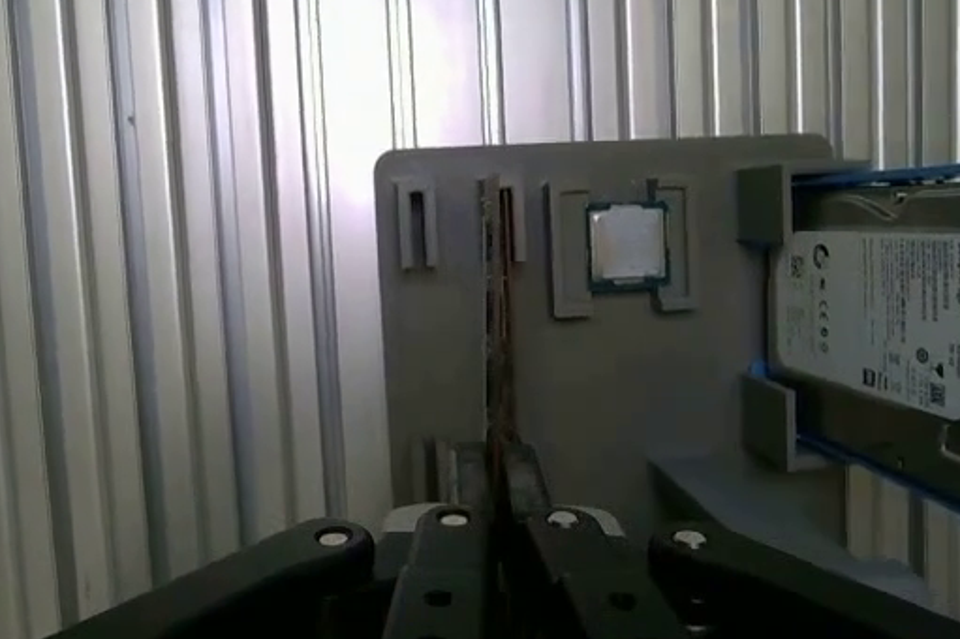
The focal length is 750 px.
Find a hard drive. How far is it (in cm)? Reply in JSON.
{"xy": [900, 275], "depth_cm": 24.0}
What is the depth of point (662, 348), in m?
0.324
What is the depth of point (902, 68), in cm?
33.4
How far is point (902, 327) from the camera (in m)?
0.241
